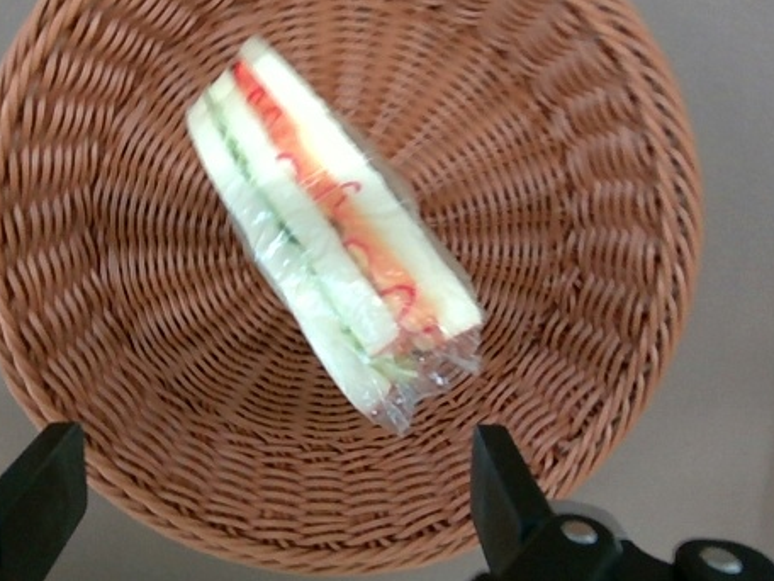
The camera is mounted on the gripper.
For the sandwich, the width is 54mm.
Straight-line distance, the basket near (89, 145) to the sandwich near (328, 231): 134mm.
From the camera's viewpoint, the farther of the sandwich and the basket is the basket.
